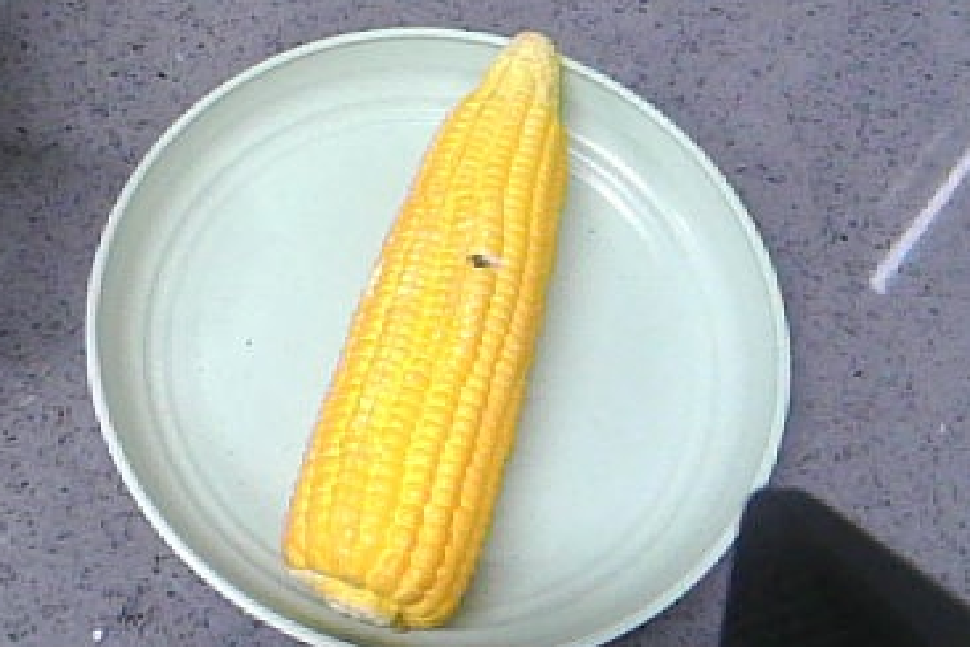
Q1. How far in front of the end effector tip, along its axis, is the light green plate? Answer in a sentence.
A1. Counting only the direction the gripper points, the light green plate is ahead of the jaw tips by 27.3 centimeters.

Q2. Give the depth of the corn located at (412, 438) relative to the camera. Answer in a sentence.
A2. From the viewpoint of this photo, the corn located at (412, 438) is 32.8 centimeters away.

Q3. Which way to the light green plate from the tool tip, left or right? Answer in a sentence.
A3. To line up with the light green plate, the gripper must shift left.

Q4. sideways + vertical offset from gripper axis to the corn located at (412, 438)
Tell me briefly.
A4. Move the gripper 2.0 centimeters right and 9.0 centimeters down.

